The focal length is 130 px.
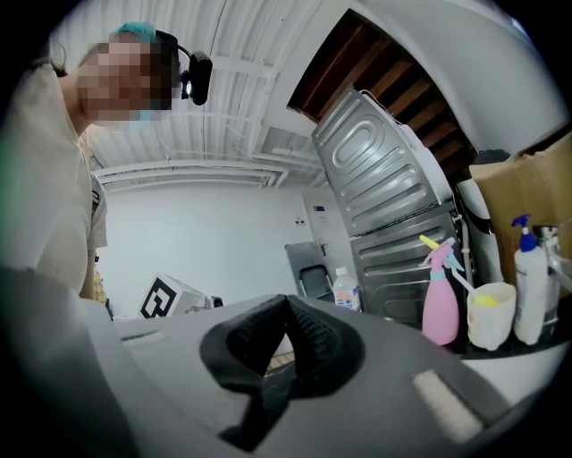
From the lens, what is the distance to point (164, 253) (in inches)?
55.66

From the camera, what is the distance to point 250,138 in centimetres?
146.9

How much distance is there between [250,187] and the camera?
230.3 cm

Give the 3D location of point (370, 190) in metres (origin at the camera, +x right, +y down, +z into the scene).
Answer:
(0.417, -0.190, 0.596)

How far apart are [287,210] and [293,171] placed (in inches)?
33.79

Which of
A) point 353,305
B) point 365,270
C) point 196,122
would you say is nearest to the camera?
point 353,305

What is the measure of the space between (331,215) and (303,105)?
214.4 centimetres

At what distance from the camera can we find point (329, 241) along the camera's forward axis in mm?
2589

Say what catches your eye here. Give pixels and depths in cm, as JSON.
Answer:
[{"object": "bottle", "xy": [346, 289], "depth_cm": 33.4}]

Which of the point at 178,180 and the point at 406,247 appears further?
the point at 178,180

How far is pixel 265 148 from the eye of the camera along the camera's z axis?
72.65 inches

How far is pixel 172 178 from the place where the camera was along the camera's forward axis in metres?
1.619

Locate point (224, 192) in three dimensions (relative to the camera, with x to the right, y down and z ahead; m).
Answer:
(-1.026, -0.585, 2.067)

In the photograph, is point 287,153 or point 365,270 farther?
point 287,153

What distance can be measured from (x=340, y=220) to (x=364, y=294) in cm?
249.7

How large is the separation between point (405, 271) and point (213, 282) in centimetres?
191.8

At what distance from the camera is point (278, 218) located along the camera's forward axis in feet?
7.557

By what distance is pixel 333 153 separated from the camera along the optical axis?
771 millimetres
